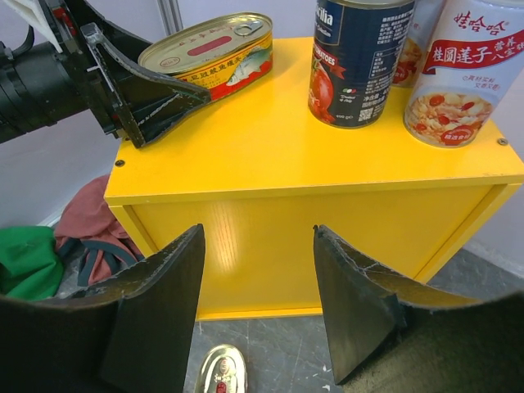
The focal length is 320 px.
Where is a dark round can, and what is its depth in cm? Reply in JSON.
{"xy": [361, 34], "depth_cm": 22.4}
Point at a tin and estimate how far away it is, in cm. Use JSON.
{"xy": [476, 57], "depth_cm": 21.2}
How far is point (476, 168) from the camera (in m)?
0.259
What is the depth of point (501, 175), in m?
0.254
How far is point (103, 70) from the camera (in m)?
0.222
